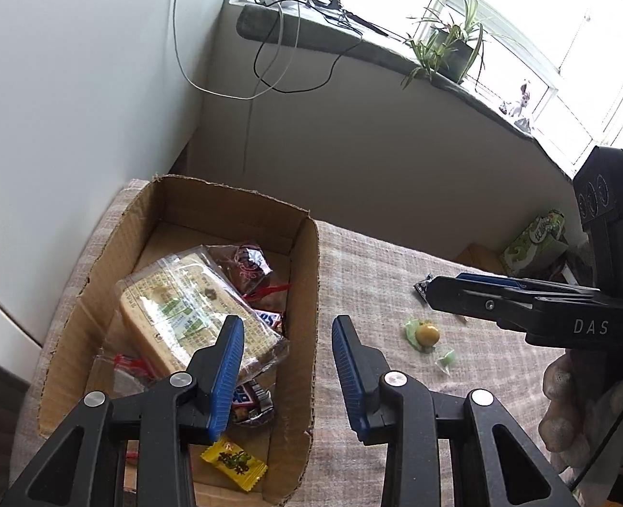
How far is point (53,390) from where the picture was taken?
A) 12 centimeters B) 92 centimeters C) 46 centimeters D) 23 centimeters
A)
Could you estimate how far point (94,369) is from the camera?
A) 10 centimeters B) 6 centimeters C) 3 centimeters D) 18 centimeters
D)
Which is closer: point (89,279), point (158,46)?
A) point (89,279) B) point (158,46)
A)
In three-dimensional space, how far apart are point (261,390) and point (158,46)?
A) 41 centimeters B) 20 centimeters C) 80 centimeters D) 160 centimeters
A)
